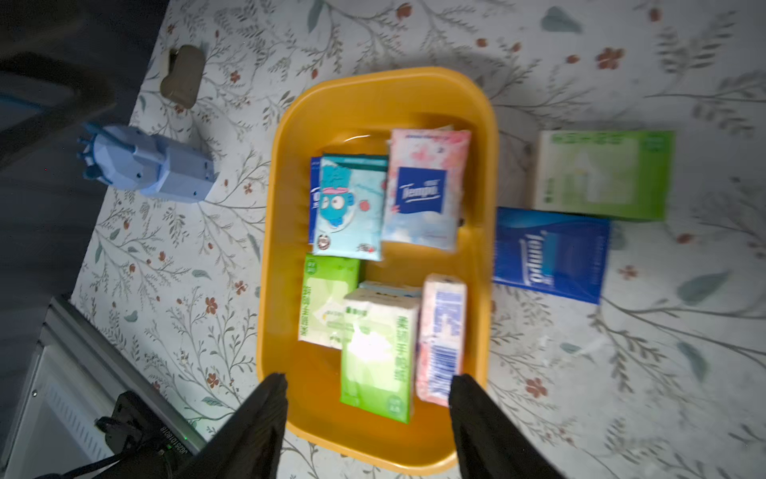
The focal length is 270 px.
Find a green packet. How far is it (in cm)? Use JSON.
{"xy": [601, 174], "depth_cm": 17.5}
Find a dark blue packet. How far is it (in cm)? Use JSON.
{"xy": [547, 253], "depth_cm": 18.2}
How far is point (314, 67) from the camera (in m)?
0.276
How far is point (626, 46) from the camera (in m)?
0.196
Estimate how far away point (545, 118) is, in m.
0.211
